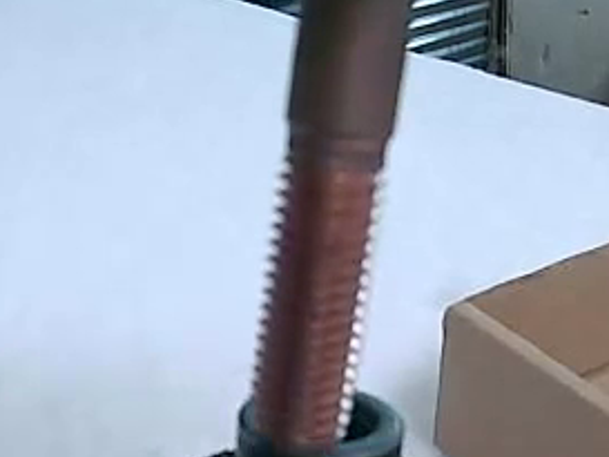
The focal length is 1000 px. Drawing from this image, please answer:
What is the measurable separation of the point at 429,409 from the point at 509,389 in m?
0.053

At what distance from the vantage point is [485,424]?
22.8 centimetres

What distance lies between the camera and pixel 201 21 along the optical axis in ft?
1.978

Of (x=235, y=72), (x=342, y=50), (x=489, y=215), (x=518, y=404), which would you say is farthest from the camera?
(x=235, y=72)

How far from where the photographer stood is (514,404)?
0.710ft

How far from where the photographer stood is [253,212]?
37.0 cm

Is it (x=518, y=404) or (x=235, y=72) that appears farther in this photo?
(x=235, y=72)

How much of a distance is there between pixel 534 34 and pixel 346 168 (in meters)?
1.096

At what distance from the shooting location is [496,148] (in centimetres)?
42.0

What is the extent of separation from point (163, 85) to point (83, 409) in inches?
10.22

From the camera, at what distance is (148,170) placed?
40.2 centimetres

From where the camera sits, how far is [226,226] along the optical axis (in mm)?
360

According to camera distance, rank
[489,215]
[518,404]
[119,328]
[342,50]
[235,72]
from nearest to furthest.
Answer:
1. [342,50]
2. [518,404]
3. [119,328]
4. [489,215]
5. [235,72]

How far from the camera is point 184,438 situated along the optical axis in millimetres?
252

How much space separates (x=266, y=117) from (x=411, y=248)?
14.3 centimetres

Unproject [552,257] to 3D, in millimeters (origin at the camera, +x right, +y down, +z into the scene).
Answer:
(84, 10, 336)

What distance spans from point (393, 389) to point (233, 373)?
4.5 cm

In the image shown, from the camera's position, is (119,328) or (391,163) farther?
(391,163)

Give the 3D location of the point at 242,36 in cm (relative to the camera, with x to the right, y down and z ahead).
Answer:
(-3.4, -10.6, 57.7)

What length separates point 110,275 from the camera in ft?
1.070

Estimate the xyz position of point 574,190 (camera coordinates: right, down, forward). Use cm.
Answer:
(10.3, -1.5, 38.4)

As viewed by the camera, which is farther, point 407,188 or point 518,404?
point 407,188

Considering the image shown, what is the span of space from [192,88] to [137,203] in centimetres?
13.4
